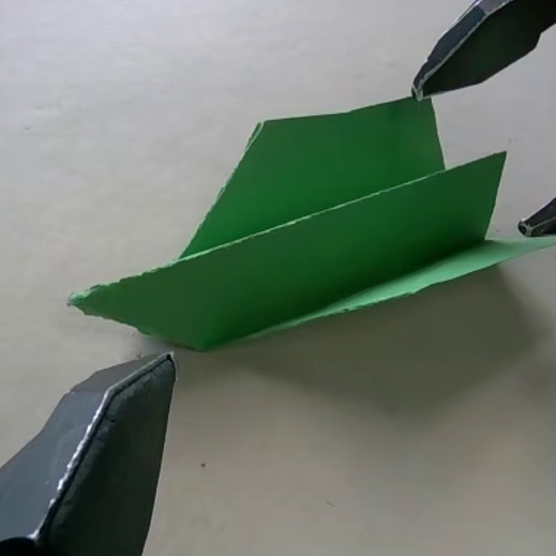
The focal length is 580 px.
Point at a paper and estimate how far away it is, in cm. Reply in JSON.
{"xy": [341, 215], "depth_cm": 15.6}
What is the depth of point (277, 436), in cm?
15.3
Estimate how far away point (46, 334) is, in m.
0.151
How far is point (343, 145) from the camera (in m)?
0.187
